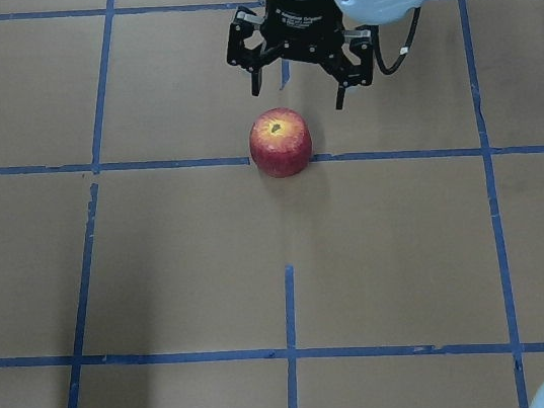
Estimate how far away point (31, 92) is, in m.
0.947
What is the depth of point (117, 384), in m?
0.780
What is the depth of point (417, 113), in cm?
90.1
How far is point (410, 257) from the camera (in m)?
0.827
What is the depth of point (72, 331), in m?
0.809
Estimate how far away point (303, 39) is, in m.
0.659
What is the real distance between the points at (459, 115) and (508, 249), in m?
0.181
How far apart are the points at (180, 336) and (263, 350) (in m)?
0.096
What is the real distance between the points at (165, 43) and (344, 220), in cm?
35.2
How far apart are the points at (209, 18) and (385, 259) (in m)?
0.415
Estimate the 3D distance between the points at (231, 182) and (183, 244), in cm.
9.6
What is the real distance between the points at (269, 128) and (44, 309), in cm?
33.8
